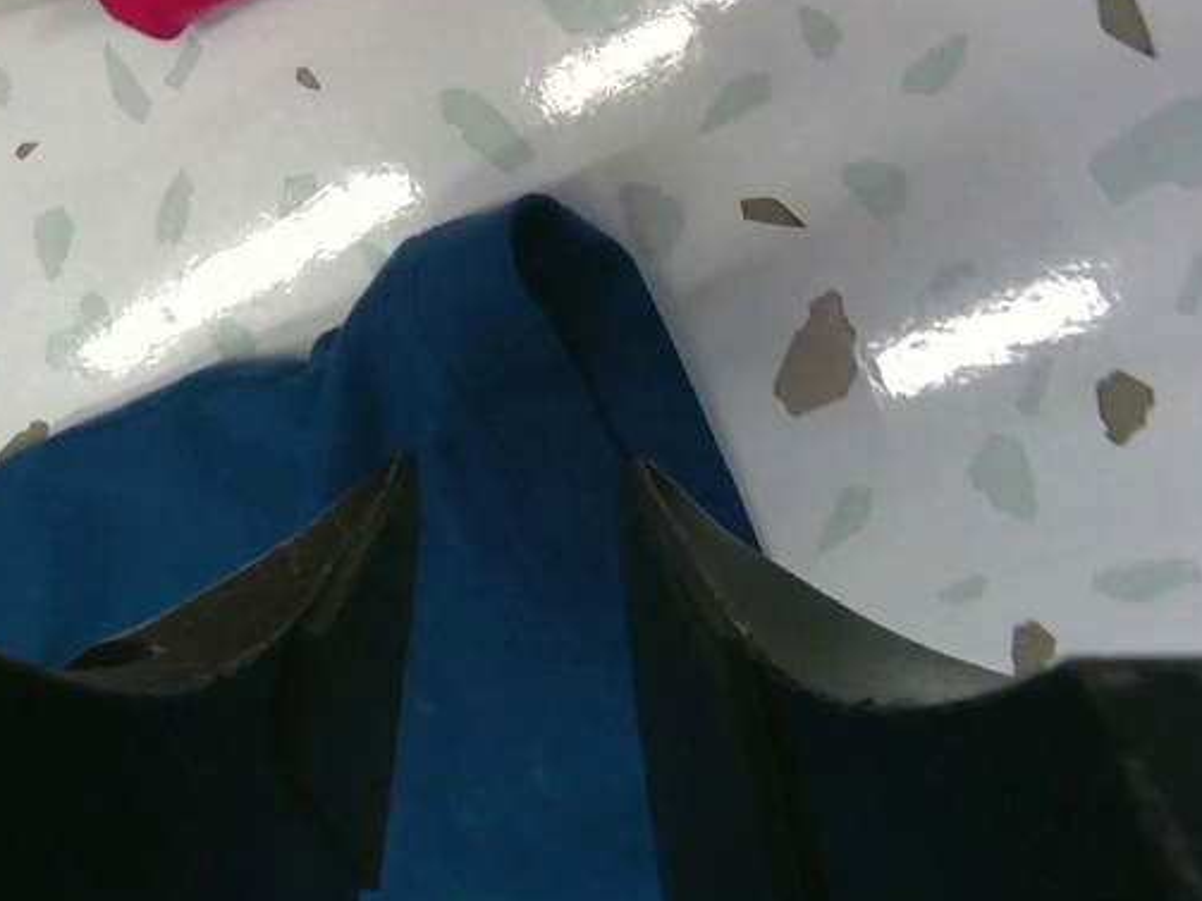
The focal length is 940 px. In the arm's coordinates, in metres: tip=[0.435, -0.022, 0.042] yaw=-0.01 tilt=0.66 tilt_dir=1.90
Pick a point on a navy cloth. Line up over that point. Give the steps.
Navy cloth: pixel (507, 354)
Going straight down, the gripper lands at: (549, 434)
Error right in the image ~ -0.006 m
Error up in the image ~ 0.015 m
Image right, in the arm's axes = (cos(yaw), sin(yaw)) = (cos(-0.01), sin(-0.01)) = (1.000, -0.010)
Image up, in the arm's axes = (-sin(yaw), cos(yaw)) = (0.010, 1.000)
Move = error right * image right + error up * image up = -0.006 * (1.000, -0.010) + 0.015 * (0.010, 1.000) = (-0.006, 0.015) m
New position = tip + move = (0.435, -0.022) + (-0.006, 0.015) = (0.429, -0.007) m
Length of the move = sqrt((-0.006)**2 + 0.015**2) = 0.016 m
Lined up before the move (within 0.02 m)? 0.016 < 0.02, so yes
